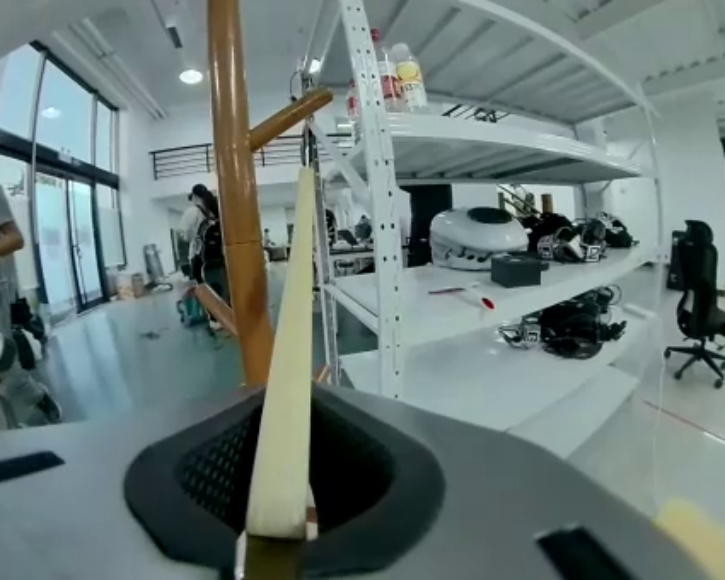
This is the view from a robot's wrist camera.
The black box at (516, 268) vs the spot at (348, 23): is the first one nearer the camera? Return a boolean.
false
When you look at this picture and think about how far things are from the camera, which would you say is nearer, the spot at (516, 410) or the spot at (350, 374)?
spot at (516, 410)
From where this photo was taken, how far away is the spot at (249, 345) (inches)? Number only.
7.5
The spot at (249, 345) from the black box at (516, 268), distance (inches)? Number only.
29.4
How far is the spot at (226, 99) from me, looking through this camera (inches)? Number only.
5.7
